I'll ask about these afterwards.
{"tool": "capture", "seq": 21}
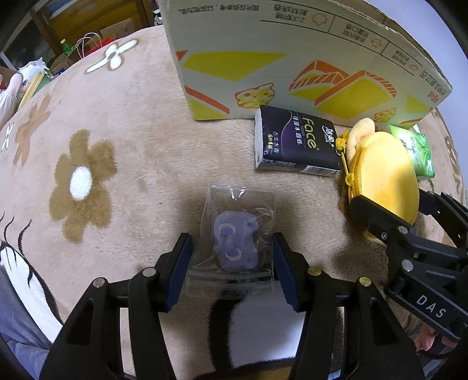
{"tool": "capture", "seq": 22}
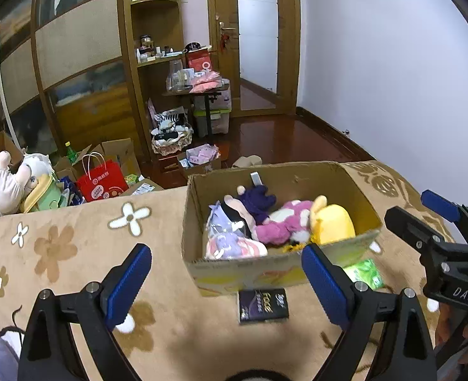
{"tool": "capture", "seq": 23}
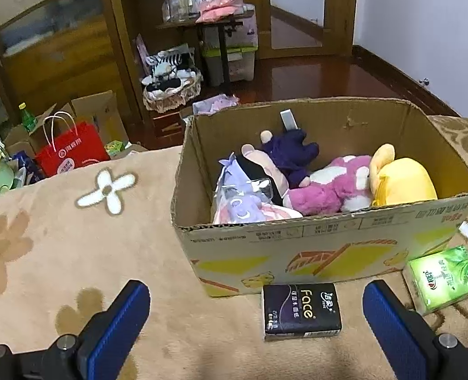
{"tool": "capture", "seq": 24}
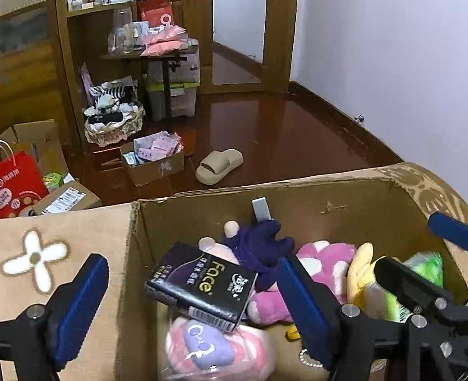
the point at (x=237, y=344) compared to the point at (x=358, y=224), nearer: point at (x=237, y=344)
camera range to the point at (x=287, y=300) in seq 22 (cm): 23.6
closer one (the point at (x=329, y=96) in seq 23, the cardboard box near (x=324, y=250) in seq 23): cardboard box near (x=324, y=250) in seq 23
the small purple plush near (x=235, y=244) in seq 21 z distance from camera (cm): 10.7
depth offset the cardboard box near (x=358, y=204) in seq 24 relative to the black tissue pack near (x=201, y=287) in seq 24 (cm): 7.6
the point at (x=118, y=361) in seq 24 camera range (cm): 9.3
